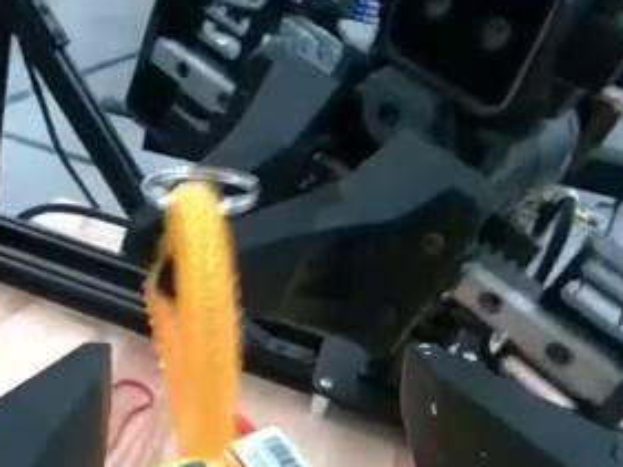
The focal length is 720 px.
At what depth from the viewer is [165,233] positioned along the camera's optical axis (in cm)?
15.0

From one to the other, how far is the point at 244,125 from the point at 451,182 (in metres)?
0.05

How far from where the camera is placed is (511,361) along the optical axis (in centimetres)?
20.9

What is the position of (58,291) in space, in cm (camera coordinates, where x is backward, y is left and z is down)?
(-54.8, 20.1, 4.6)

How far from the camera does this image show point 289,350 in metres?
0.54

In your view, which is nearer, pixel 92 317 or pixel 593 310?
pixel 593 310

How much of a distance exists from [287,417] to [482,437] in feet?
1.43

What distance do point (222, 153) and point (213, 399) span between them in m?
0.07

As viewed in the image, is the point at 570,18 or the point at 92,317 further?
the point at 92,317

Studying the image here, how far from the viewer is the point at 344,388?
1.712ft

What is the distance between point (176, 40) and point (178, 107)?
0.02m

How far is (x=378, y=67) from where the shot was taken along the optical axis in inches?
8.71

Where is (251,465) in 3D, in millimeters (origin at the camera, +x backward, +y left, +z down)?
(-427, 37, 139)

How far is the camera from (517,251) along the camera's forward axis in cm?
19.9

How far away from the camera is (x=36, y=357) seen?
1.585ft

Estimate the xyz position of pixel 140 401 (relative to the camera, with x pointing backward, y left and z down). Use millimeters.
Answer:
(-474, 116, 114)

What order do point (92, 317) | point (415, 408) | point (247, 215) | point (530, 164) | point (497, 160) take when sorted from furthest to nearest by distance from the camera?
point (92, 317) > point (530, 164) > point (497, 160) > point (247, 215) > point (415, 408)

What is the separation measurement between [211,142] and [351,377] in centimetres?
32.5

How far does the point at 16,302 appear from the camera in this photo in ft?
1.75

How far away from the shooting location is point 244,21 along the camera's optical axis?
23.7 cm

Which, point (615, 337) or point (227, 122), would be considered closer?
point (615, 337)

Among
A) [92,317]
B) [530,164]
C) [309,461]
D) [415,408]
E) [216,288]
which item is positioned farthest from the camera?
[92,317]

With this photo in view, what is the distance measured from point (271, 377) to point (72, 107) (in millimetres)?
245
